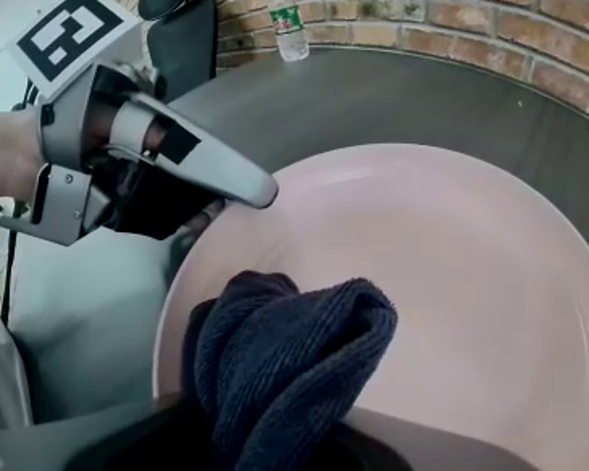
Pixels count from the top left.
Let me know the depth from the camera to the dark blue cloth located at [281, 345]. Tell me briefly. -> That's 2.6 inches.
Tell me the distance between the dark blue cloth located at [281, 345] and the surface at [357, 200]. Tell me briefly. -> The distance is about 5.3 inches.
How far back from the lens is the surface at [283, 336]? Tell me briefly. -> It's 2.7 inches away.
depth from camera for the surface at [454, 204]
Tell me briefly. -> I'd estimate 6.3 inches.
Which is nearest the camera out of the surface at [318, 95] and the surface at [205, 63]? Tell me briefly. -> The surface at [318, 95] sits closer.
